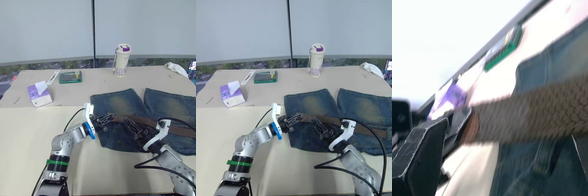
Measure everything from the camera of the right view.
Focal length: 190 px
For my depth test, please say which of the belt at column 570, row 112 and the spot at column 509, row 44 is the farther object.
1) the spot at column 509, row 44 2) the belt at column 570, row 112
1) the spot at column 509, row 44
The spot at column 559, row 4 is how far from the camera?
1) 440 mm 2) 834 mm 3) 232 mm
1) 440 mm
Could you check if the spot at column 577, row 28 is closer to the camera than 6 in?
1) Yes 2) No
2) No
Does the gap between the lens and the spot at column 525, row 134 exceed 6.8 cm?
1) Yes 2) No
1) Yes
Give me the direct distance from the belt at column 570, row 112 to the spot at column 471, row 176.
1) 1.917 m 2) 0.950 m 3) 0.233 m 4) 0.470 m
3) 0.233 m
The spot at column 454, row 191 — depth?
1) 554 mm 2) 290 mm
2) 290 mm
